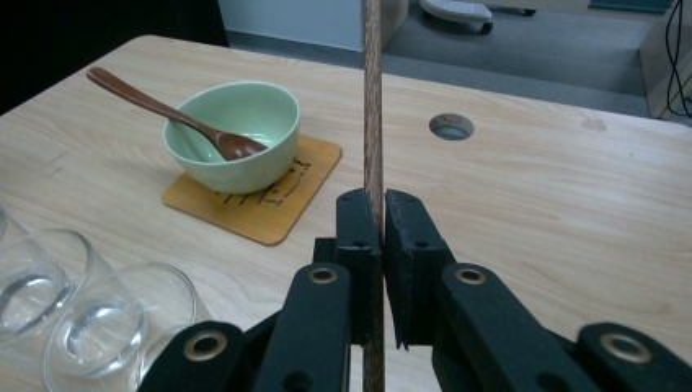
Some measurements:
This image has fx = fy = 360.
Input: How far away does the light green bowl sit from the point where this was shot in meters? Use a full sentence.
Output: The light green bowl lies at roughly 0.362m from the camera.
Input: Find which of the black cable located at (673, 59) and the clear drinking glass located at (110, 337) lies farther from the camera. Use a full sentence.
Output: Comparing the clear drinking glass located at (110, 337) and the black cable located at (673, 59), the more distant object is the black cable.
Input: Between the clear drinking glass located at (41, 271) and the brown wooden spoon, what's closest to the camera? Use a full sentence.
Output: Between the clear drinking glass located at (41, 271) and the brown wooden spoon, the one that comes first in depth is the clear drinking glass.
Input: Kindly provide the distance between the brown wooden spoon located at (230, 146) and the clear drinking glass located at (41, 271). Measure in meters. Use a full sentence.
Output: The brown wooden spoon located at (230, 146) and the clear drinking glass located at (41, 271) sit about 0.168m from each other.
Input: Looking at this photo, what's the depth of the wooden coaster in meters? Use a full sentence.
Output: The depth of the wooden coaster is 0.323m.
